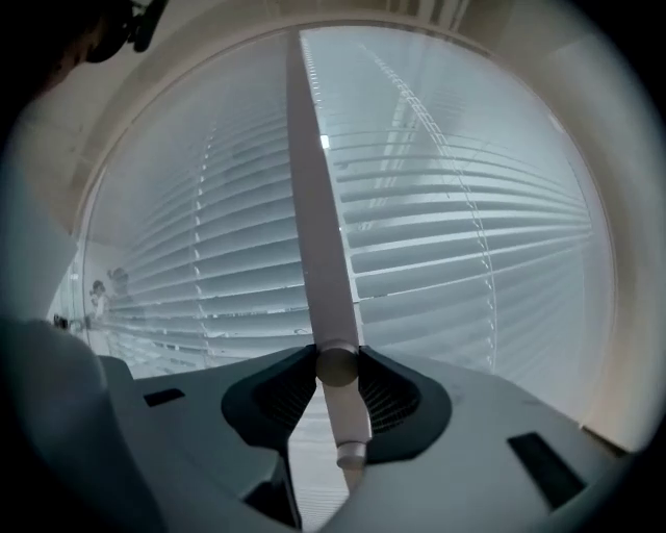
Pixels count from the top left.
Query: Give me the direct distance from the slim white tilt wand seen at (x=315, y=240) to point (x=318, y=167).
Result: Taking depth into account, the slim white tilt wand seen at (x=315, y=240) and point (x=318, y=167) are 6.2 centimeters apart.
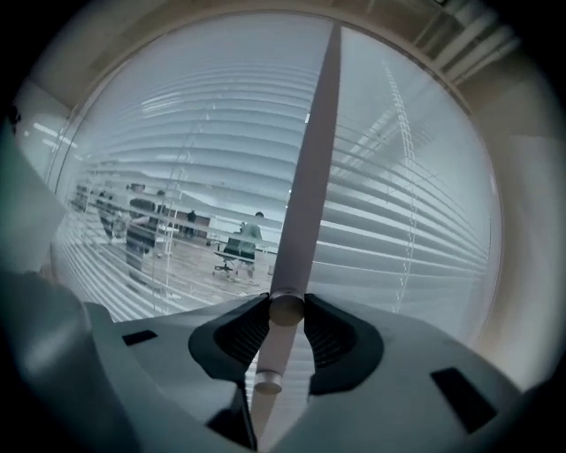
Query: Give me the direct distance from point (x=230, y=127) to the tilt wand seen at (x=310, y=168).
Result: Taking depth into account, point (x=230, y=127) and the tilt wand seen at (x=310, y=168) are 11.7 centimeters apart.
